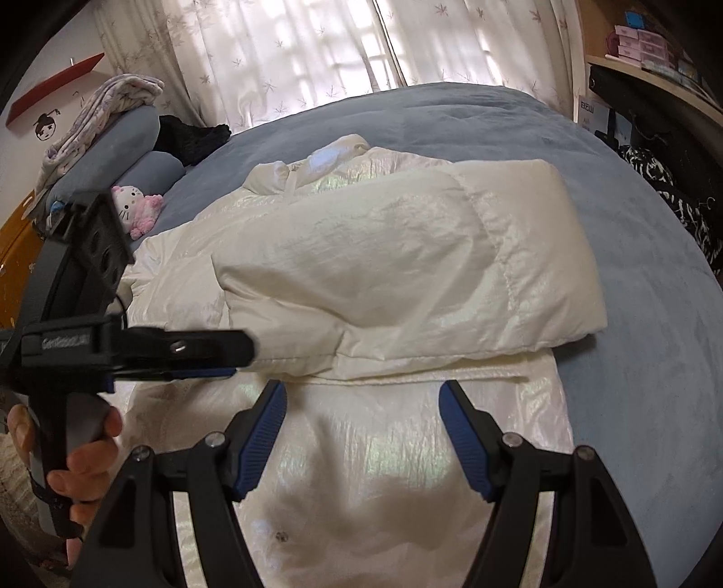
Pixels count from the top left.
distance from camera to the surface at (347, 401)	17 cm
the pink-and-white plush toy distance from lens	60 cm
